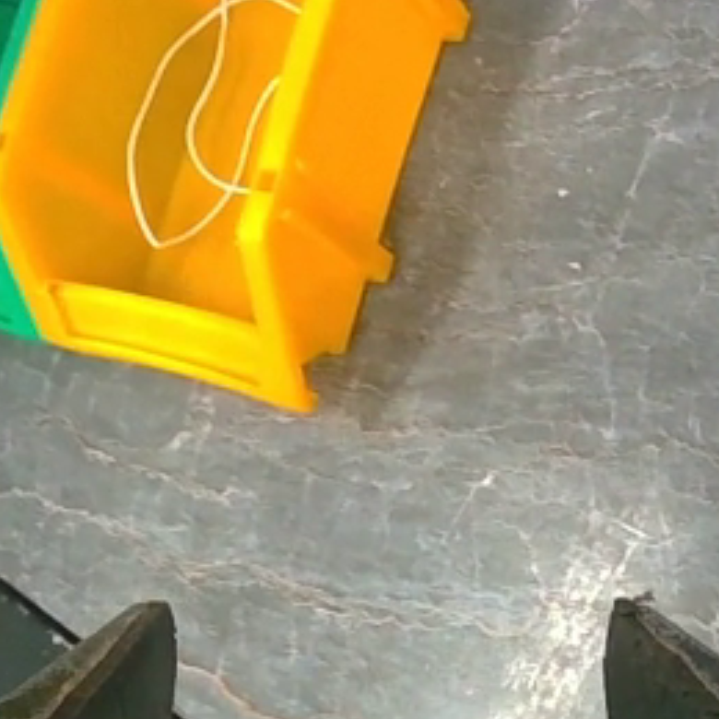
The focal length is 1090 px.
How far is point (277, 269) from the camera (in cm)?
31.7
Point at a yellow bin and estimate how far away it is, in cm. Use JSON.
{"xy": [145, 264], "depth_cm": 41.7}
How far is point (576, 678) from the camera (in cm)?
32.0
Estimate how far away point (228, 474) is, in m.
0.39
